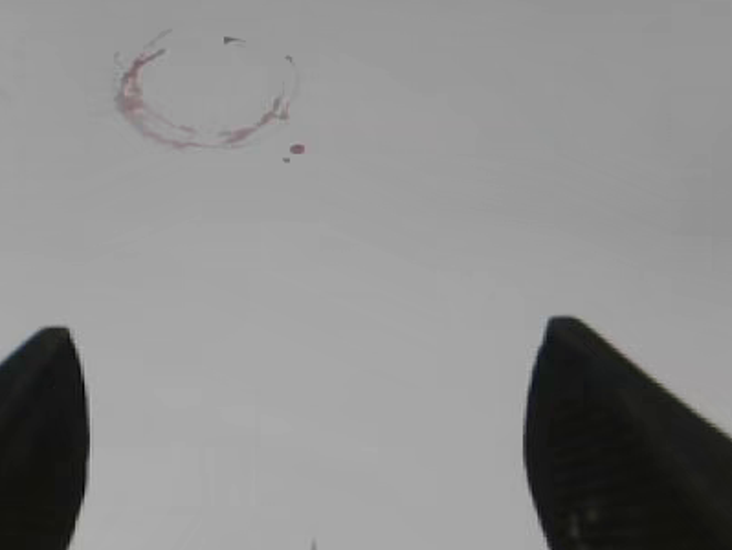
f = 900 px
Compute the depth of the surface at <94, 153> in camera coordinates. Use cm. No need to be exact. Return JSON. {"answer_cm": 41}
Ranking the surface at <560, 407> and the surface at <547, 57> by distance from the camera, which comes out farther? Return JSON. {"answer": "surface at <547, 57>"}
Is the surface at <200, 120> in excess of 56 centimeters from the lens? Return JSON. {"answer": false}
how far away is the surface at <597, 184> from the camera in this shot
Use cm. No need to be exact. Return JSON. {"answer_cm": 43}
